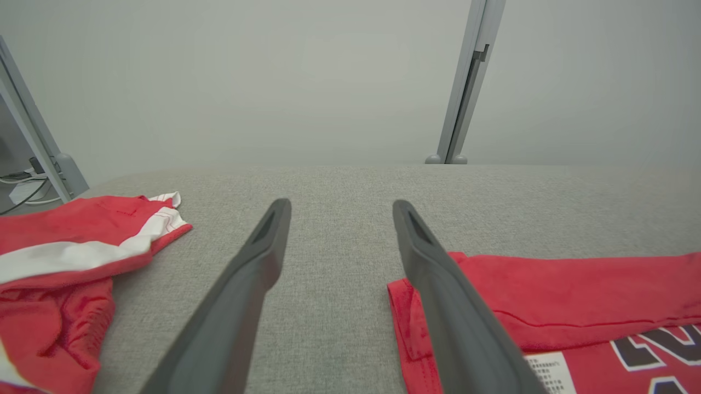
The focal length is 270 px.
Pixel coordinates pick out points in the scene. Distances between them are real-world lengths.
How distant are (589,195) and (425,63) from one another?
40.3cm

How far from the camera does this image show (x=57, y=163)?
679 millimetres

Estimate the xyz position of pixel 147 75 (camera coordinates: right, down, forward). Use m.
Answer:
(-0.447, -0.252, 0.576)

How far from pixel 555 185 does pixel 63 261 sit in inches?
19.32

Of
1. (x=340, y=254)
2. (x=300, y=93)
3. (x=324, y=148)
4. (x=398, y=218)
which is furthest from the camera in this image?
(x=324, y=148)

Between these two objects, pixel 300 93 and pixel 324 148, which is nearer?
pixel 300 93

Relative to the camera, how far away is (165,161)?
69.5cm

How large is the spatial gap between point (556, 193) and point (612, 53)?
510mm

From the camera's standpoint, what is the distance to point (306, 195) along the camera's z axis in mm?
316

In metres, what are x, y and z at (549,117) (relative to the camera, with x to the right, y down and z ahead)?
(0.494, -0.178, 0.651)

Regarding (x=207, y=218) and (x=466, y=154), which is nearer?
(x=207, y=218)

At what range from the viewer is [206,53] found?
1.826 feet

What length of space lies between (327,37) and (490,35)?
0.34 metres

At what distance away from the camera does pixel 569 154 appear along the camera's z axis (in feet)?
2.33

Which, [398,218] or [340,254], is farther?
[340,254]

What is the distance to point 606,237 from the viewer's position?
256mm

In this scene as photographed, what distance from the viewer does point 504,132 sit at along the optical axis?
67.5 cm

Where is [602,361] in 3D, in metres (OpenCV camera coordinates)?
(0.157, 0.107, 0.156)

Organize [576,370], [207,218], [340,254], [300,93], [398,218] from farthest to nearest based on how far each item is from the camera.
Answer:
[300,93]
[207,218]
[340,254]
[576,370]
[398,218]

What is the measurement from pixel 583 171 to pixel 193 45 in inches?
29.23

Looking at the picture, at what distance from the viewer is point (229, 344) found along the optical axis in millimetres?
57

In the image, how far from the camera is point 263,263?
76 mm

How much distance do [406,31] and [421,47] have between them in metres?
0.05
